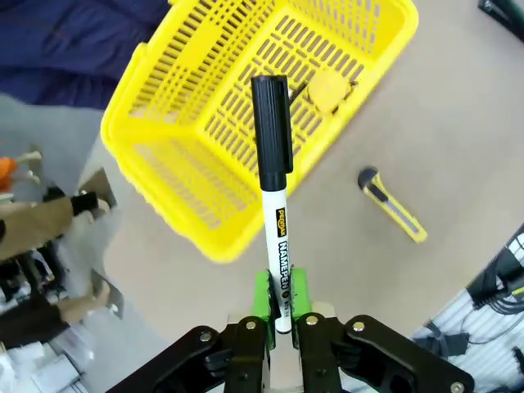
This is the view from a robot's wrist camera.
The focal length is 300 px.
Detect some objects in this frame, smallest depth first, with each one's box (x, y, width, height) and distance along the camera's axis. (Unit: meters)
- dark blue cloth: [0, 0, 169, 109], 0.381 m
- yellow box cutter: [358, 166, 69, 77], 0.430 m
- yellow plastic basket: [102, 0, 316, 263], 0.472 m

